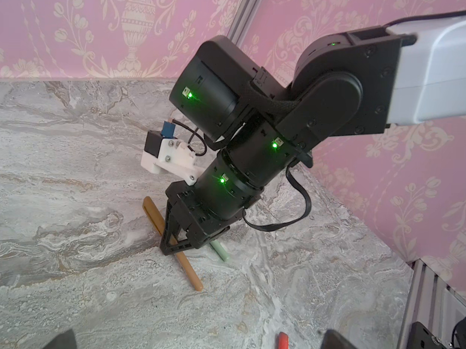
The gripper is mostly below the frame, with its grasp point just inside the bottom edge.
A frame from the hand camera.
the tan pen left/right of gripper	Left.
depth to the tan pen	36.7 cm.
